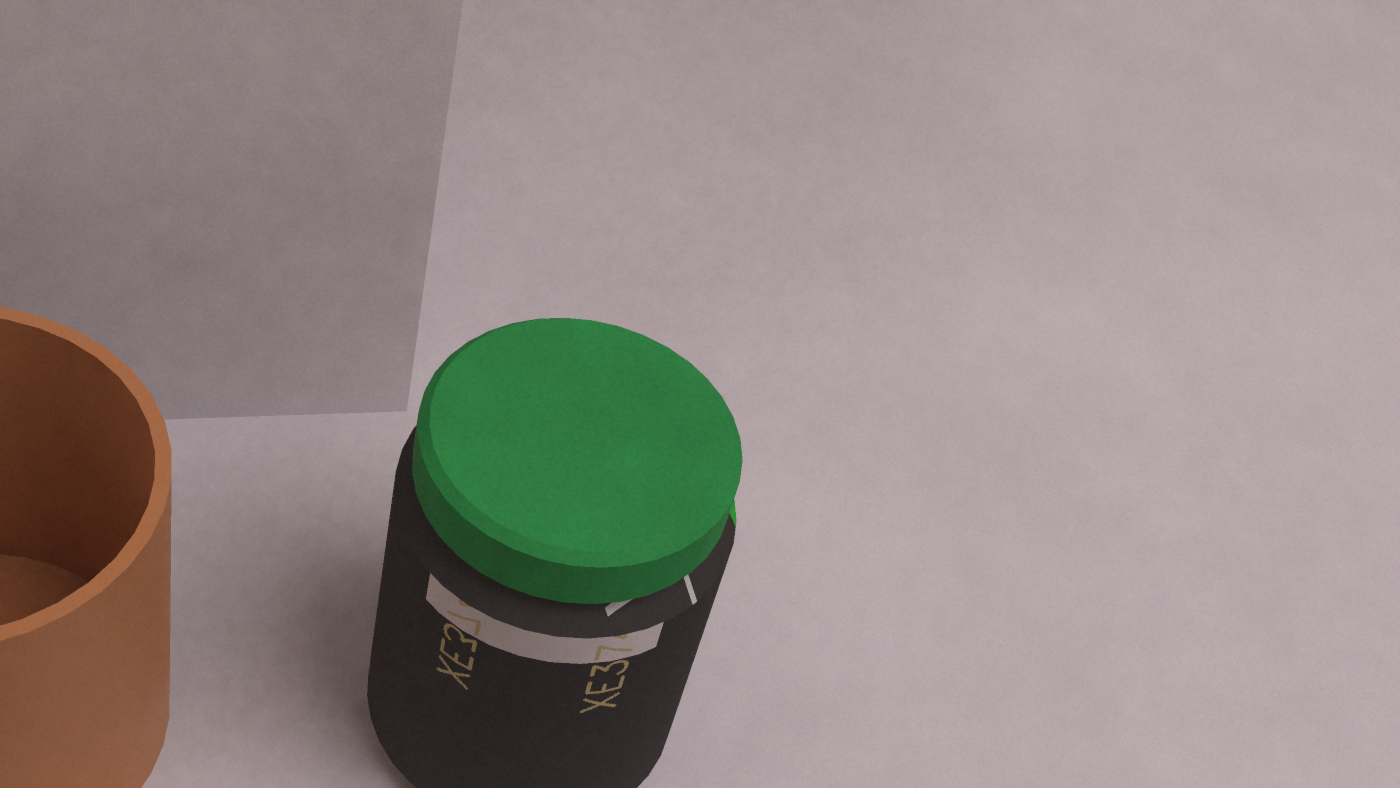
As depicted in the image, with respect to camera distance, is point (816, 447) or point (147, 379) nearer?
point (147, 379)

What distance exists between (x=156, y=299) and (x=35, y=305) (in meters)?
0.03

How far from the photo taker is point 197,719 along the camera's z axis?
423mm

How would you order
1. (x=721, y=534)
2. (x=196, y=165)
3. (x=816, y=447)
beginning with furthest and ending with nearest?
(x=816, y=447), (x=196, y=165), (x=721, y=534)

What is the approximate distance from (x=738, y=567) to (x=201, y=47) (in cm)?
17.6

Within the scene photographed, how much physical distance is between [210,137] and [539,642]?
5.18 inches

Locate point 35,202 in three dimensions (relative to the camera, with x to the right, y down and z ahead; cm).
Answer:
(-13.9, -4.0, 41.7)

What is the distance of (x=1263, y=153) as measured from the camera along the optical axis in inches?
25.04

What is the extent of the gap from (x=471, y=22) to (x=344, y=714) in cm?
24.9

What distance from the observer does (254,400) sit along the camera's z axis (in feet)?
1.57

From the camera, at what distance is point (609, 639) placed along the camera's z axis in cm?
36.7

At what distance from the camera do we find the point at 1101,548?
1.665 ft

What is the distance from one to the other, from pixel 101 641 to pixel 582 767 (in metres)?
0.10

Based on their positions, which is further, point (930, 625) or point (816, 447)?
point (816, 447)

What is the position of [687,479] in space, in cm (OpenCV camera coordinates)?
(-0.2, 1.6, 36.9)

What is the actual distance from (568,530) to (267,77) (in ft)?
0.40

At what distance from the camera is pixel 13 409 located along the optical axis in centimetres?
40.2

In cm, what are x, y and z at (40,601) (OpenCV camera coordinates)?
(-14.2, 4.5, 43.0)

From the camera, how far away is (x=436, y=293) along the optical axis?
0.52 metres

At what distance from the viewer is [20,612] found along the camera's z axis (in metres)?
0.43

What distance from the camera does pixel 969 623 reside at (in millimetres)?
483

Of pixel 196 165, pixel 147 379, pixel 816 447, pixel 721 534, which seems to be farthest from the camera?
pixel 816 447
